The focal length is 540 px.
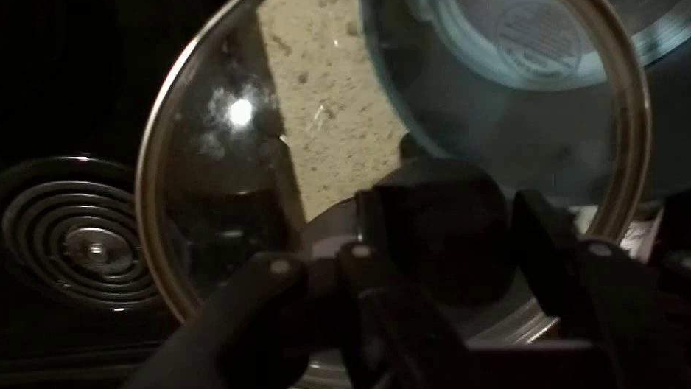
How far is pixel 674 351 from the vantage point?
0.09 meters

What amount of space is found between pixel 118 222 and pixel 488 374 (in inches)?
16.52

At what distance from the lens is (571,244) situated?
0.13m

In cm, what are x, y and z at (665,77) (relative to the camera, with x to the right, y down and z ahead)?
(22.0, -8.0, 36.5)

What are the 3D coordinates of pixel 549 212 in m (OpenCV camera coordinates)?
(0.057, 0.005, 0.151)

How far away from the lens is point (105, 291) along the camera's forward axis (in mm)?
497

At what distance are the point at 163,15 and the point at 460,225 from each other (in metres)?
0.27

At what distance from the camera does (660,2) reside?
35.6 centimetres

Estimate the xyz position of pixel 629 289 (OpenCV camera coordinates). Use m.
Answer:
(0.056, 0.019, 0.106)

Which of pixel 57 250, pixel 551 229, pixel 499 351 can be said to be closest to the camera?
pixel 499 351

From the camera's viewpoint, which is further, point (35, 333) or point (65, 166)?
point (35, 333)

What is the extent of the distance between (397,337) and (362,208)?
2.68 inches

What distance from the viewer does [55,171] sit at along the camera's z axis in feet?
1.36

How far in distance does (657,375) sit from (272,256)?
0.250ft

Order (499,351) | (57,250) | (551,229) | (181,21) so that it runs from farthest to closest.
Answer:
(57,250)
(181,21)
(551,229)
(499,351)

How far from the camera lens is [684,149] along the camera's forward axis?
1.132 ft

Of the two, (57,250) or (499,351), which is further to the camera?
(57,250)

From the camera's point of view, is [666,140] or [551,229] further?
[666,140]

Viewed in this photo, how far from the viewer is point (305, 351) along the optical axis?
4.70 inches

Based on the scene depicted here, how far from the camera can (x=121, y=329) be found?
545mm

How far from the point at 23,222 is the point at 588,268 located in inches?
17.72

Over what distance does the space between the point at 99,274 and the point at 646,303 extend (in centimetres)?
47.2

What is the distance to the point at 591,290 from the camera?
10.9 cm
